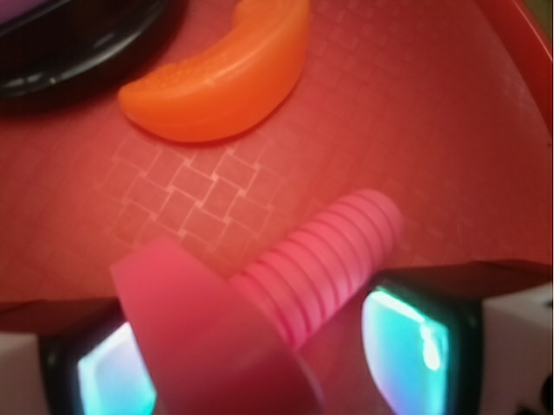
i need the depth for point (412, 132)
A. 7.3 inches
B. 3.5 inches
B.
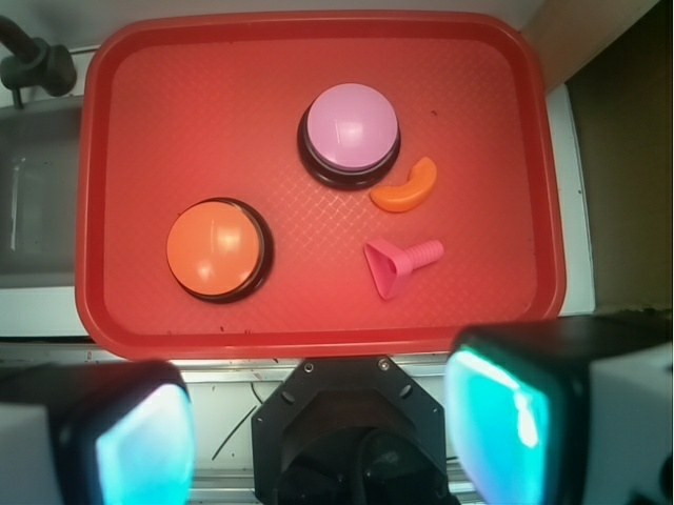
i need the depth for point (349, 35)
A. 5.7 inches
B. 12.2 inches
B.
